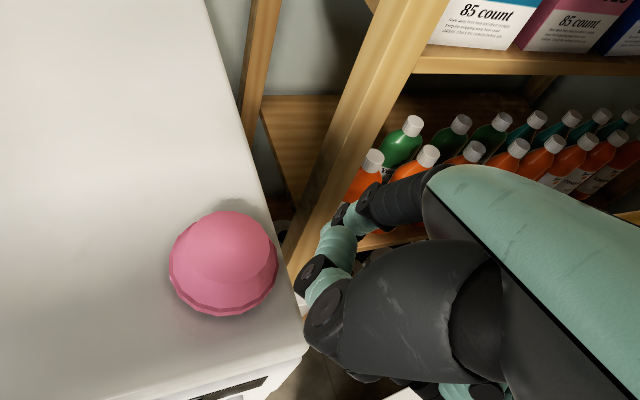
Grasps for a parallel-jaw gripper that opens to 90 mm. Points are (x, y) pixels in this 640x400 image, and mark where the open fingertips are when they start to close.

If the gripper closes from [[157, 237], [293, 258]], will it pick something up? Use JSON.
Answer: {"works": true}

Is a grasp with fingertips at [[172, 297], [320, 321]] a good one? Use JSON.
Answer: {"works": false, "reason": "slips"}

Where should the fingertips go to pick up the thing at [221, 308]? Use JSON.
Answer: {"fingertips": [[148, 259], [293, 280]]}

